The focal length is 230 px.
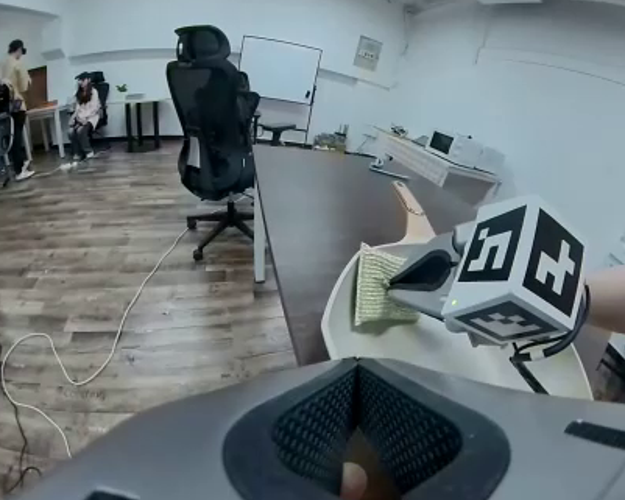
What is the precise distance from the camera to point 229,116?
1034 millimetres

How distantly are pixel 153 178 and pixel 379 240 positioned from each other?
2.863 m

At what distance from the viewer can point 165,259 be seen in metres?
1.476

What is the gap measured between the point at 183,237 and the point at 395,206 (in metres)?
1.573

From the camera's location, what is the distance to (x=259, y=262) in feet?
4.480

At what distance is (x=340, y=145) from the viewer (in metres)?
4.452

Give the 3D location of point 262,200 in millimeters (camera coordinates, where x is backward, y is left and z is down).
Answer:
(-569, 122, -120)

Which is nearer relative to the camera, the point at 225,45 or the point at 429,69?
the point at 225,45

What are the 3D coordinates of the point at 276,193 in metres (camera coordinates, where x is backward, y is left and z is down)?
(-0.610, 0.095, -0.145)

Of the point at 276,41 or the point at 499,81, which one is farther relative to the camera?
the point at 276,41

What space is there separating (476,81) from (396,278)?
3720 millimetres

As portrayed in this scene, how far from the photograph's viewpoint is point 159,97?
305.6 cm

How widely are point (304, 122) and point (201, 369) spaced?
13.685ft

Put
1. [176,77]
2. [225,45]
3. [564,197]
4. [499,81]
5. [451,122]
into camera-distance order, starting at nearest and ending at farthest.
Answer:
[225,45]
[176,77]
[564,197]
[499,81]
[451,122]

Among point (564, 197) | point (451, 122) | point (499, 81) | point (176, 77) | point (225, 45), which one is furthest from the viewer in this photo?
point (451, 122)

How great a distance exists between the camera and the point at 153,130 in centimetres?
336.3

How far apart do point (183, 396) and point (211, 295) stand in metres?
0.573

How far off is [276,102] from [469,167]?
3288 mm

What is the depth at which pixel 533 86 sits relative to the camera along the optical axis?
1.580m

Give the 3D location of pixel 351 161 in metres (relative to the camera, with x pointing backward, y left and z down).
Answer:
(-1.047, -0.174, -0.417)

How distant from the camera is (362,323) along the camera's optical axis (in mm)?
269

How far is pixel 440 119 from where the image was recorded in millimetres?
2965

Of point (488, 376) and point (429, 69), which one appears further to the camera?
point (429, 69)
